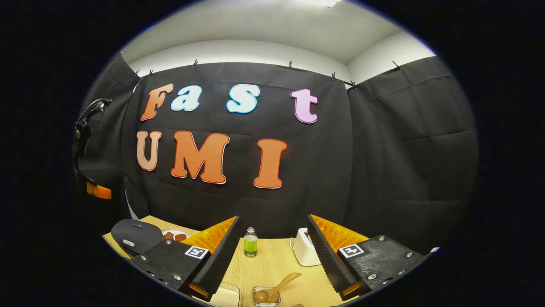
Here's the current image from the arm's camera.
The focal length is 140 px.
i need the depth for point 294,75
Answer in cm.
89.6
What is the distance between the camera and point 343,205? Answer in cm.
80.1
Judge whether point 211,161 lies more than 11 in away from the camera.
Yes
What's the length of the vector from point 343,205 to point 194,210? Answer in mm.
989
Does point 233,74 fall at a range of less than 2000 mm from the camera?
Yes
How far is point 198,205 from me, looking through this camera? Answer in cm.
68.8
